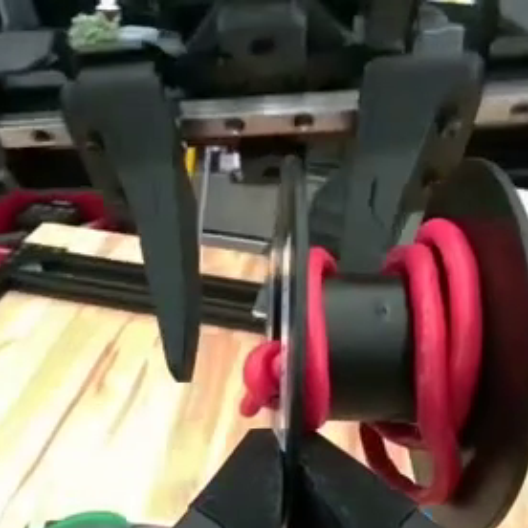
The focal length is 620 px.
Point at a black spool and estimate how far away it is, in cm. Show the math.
Pixel: (370, 341)
Endpoints: (366, 276), (373, 420)
Apparent span = √((373 − 366)² + (420 − 276)²) = 144 px
True span ≈ 2.8 cm
Distance = focal length × true span / apparent span = 620 × 2.8 / 144 = 12.1 cm
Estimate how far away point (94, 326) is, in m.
0.658
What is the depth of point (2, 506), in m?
0.453
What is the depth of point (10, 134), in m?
0.189
